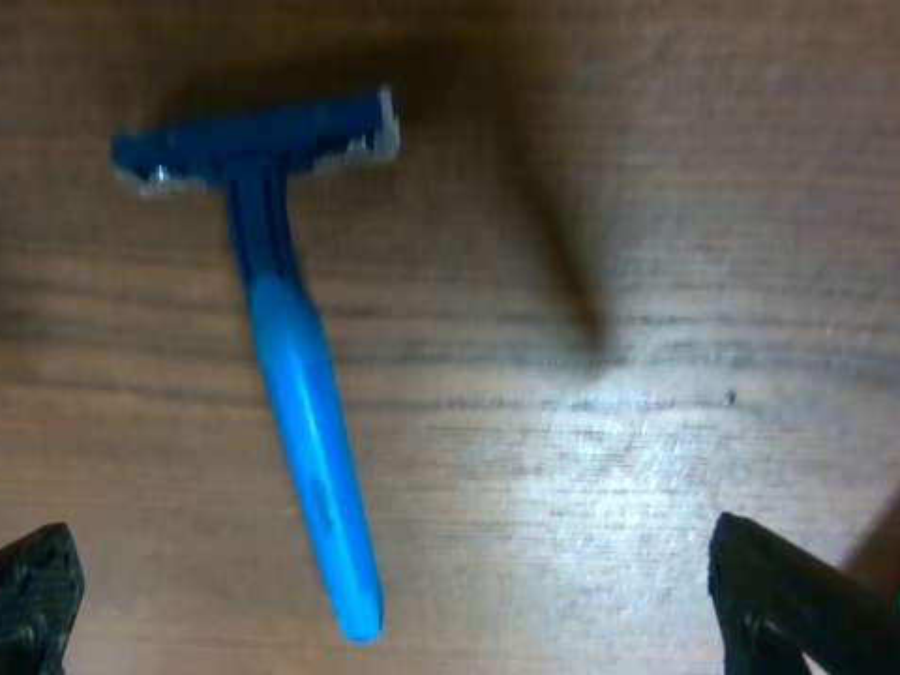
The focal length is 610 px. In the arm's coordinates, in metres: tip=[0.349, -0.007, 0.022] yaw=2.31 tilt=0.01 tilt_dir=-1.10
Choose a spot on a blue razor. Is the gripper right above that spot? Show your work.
Blue razor: at (237, 152)
Where the gripper would land: (373, 439)
Offset right in the image: about -0.020 m
Offset up in the image: about 0.058 m
Image right, in the arm's axes = (cos(yaw), sin(yaw)) = (cos(2.31), sin(2.31)) = (-0.674, 0.739)
Image up, in the arm's axes = (-sin(yaw), cos(yaw)) = (-0.739, -0.674)
Move = offset right * image right + offset up * image up = -0.020 * (-0.674, 0.739) + 0.058 * (-0.739, -0.674) = (-0.029, -0.054) m
Goal = tip + move = (0.349, -0.007) + (-0.029, -0.054) = (0.320, -0.061) m
Distance to move = sqrt((-0.029)^2 + (-0.054)^2) = 0.061 m
Lined up (within 0.02 m)? 0.061 >= 0.02, so no
